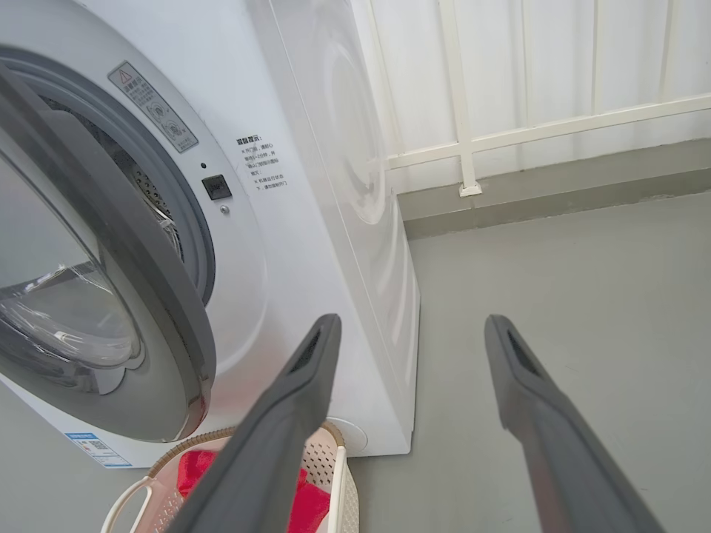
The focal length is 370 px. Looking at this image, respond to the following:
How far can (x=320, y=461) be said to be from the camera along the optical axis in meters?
0.508

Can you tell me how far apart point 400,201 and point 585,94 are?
2.156 feet

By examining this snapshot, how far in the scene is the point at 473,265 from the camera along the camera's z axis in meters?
0.964

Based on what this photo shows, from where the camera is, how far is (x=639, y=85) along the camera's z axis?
37.18 inches

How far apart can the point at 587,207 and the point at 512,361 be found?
45.30 inches

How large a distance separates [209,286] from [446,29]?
925mm

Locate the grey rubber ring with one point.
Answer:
(187, 208)

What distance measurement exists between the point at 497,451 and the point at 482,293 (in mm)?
404

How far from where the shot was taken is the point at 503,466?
496 mm

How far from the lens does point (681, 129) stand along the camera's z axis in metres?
1.004

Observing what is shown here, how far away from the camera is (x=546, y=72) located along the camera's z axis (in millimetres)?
986

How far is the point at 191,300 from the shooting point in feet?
0.994

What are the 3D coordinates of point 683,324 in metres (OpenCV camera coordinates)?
(0.599, 0.108, 0.583)

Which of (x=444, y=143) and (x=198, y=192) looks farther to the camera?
(x=444, y=143)

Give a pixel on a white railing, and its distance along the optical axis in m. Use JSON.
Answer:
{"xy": [594, 115], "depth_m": 0.995}

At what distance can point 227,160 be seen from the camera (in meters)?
0.338

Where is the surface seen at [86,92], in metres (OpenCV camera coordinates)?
(-0.242, -0.158, 0.343)

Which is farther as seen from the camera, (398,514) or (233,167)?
(398,514)

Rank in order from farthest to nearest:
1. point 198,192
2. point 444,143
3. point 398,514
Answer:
point 444,143 > point 398,514 > point 198,192
